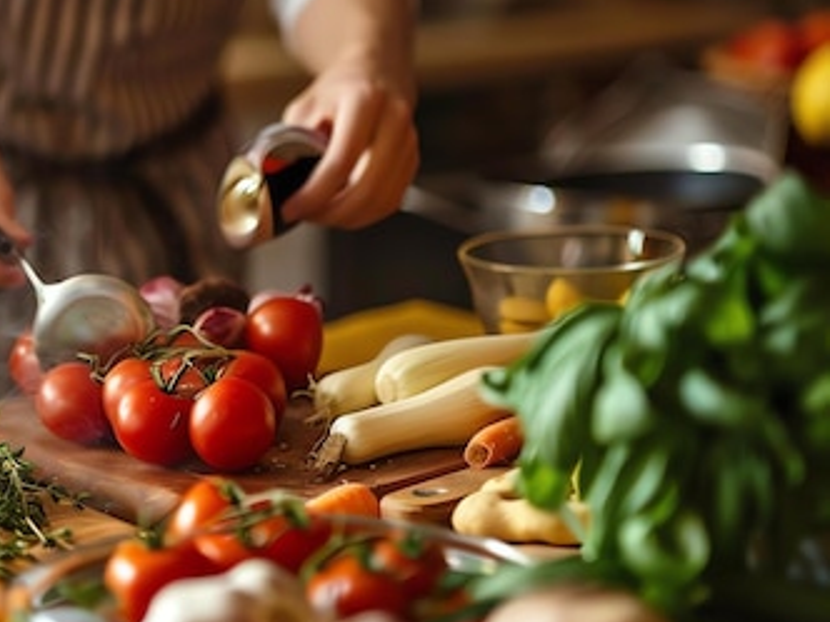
The cooking pot at pixel column 603, row 188 — depth (feet)? Leave out the unit.
Answer: 7.8
